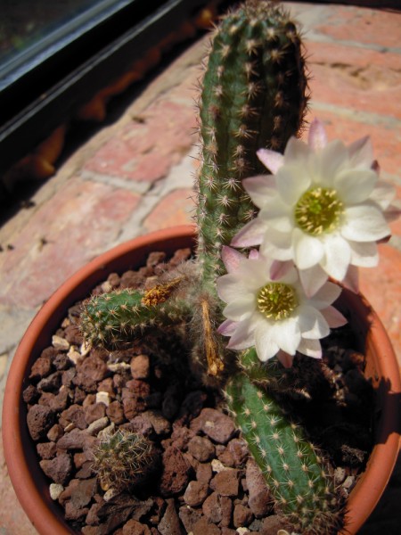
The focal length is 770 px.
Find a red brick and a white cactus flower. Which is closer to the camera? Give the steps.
Red brick: pixel (148, 144), depth ≈ 49.8 cm
White cactus flower: pixel (319, 207), depth ≈ 23.9 cm
Depths: 23.9 < 49.8
Closer: white cactus flower
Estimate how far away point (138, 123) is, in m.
0.52
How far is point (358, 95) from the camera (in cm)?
50.8
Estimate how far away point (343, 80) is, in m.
0.53
